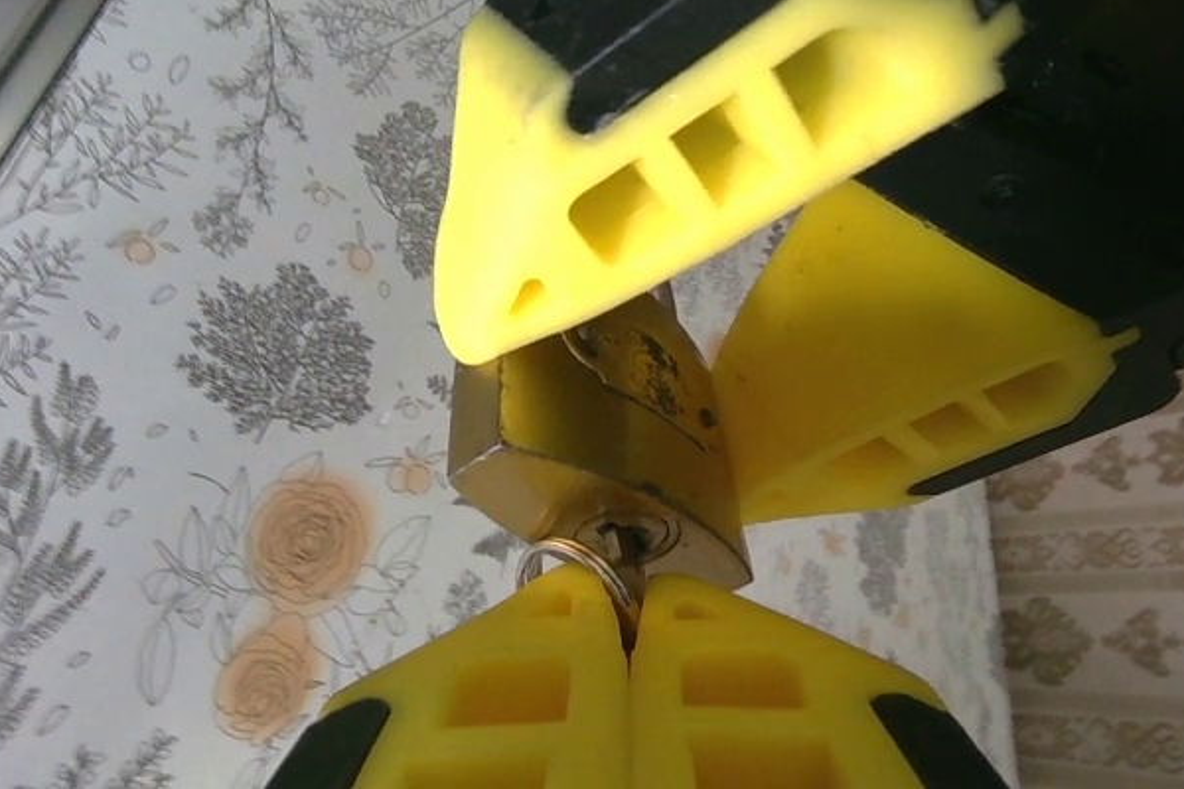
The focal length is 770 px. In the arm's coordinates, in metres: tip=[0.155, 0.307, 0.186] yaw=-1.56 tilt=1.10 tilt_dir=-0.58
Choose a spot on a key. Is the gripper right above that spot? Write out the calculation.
Key: pixel (618, 545)
Spot straight below the gripper: (139, 629)
Offset right in the picture ≈ -0.005 m, after correcting for the viewing angle (in raw pixels, the point is right of the landing spot)
Offset up in the picture ≈ 0.006 m
Picture right, in the arm's axes = (cos(yaw), sin(yaw)) = (cos(-1.56), sin(-1.56)) = (0.011, -1.000)
Picture up, in the arm's axes = (-sin(yaw), cos(yaw)) = (1.000, 0.011)
Move = offset right · picture right + offset up · picture up = -0.005 · (0.011, -1.000) + 0.006 · (1.000, 0.011) = (0.006, 0.005) m
New position = tip + move = (0.155, 0.307) + (0.006, 0.005) = (0.161, 0.312) m
Length of the move = √(0.006² + 0.005²) = 0.008 m
Lined up (within 0.02 m)? 0.008 < 0.02, so yes
